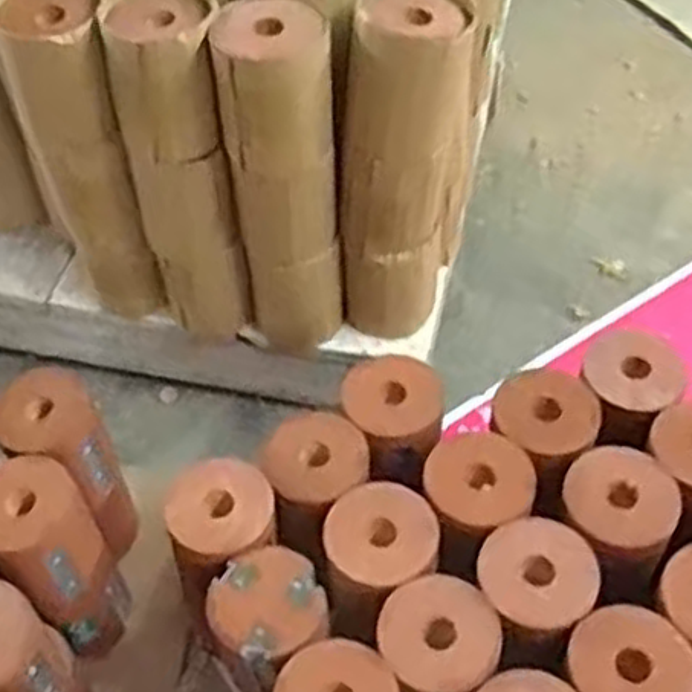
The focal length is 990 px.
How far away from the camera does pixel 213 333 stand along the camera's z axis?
927 millimetres

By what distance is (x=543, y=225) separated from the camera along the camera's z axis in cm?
115.4

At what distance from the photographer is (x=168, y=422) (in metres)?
1.000

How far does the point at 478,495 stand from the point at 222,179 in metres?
0.310

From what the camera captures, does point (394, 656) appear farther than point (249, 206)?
No

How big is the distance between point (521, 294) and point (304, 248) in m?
0.358

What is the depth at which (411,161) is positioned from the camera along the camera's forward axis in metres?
0.738

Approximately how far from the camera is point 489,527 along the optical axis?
0.689 meters

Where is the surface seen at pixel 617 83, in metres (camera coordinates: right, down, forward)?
(0.349, -0.338, 1.290)

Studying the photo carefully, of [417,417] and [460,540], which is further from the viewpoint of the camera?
[417,417]

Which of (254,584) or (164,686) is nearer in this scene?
(254,584)

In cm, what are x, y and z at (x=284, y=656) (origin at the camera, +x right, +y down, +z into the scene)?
(-3.9, 20.0, 63.9)

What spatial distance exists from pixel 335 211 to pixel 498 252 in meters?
0.381

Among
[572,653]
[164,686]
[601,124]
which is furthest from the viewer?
[601,124]

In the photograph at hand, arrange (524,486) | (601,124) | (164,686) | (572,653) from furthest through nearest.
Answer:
(601,124) > (164,686) > (524,486) > (572,653)

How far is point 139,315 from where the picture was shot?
0.934 m

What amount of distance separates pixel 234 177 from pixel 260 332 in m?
0.192

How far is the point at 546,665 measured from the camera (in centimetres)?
63.8

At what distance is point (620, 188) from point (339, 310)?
47.6 cm

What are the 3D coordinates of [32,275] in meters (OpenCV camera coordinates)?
(-0.307, -0.069, 0.961)

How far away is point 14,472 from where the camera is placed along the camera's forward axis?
71.9 centimetres

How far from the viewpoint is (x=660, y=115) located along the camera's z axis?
1.255 metres

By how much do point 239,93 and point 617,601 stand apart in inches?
16.72
